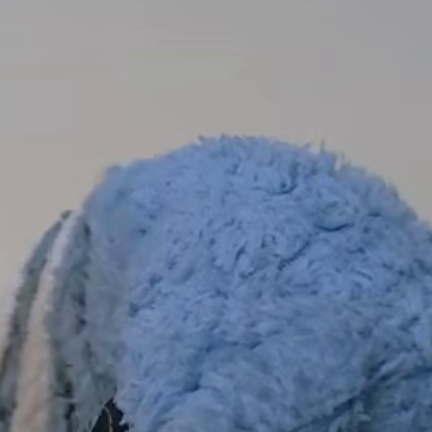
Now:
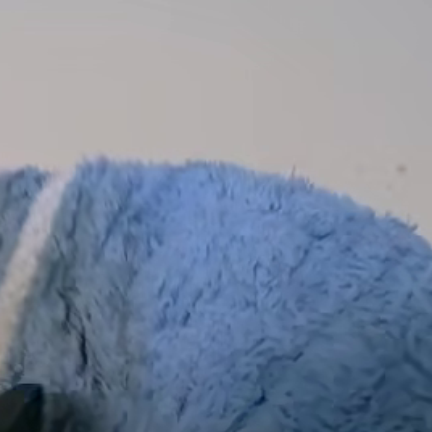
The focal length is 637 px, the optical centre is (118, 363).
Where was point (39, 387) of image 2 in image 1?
moved
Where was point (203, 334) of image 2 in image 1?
moved
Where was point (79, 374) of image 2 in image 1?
moved
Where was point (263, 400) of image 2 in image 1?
moved
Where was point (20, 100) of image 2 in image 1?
out of view
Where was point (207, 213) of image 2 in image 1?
moved
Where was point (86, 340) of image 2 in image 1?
moved
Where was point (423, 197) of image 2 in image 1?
out of view
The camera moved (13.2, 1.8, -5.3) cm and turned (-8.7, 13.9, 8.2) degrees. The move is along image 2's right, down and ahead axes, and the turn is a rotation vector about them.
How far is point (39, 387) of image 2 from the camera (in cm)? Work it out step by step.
Same point in image 1: it moved, so can't triangulate
Depth by eye ≈ 11.1 cm
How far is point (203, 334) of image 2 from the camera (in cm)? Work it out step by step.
Same point in image 1: it moved, so can't triangulate
Depth by eye ≈ 10.3 cm
